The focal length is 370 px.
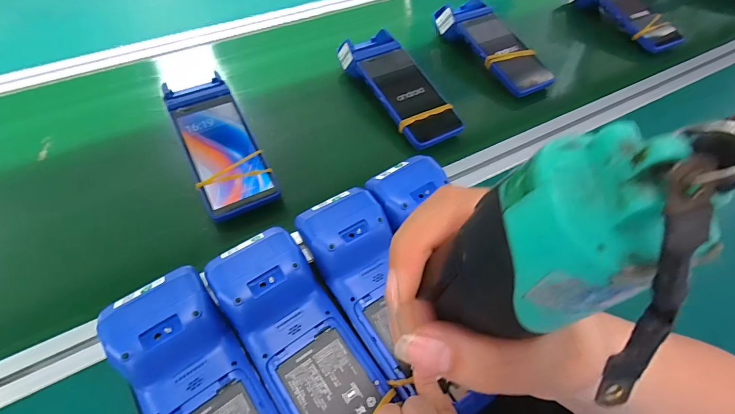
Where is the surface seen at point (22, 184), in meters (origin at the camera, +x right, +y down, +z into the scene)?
(-0.433, -0.029, 0.464)

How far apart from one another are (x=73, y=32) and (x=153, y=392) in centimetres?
89.3

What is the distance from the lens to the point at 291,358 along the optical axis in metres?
0.305

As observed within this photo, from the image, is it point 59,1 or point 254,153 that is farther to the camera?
point 59,1

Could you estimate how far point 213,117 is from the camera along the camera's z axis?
1.502ft

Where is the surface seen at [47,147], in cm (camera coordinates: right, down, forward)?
(-41.1, -7.6, 47.4)

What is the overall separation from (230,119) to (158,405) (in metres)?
0.316

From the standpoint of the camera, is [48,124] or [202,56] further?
[202,56]

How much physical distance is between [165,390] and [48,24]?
903 millimetres

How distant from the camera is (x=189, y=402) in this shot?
0.283 metres

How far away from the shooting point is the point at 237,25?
67.0cm

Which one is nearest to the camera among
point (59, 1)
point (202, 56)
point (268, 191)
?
point (268, 191)

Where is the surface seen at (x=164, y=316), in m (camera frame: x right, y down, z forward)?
(-0.159, 0.086, 0.290)

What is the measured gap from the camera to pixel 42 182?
47.9 centimetres

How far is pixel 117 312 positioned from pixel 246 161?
0.678 feet

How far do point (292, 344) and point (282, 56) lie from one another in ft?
1.936

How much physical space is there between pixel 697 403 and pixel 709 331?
0.342 m

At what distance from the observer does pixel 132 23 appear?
0.815 metres

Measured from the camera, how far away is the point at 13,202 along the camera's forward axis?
0.452 metres

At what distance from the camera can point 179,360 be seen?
0.290m

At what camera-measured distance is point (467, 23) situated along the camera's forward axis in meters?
0.583

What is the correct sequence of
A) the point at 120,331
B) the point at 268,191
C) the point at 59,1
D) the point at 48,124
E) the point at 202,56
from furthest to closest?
1. the point at 59,1
2. the point at 202,56
3. the point at 48,124
4. the point at 268,191
5. the point at 120,331
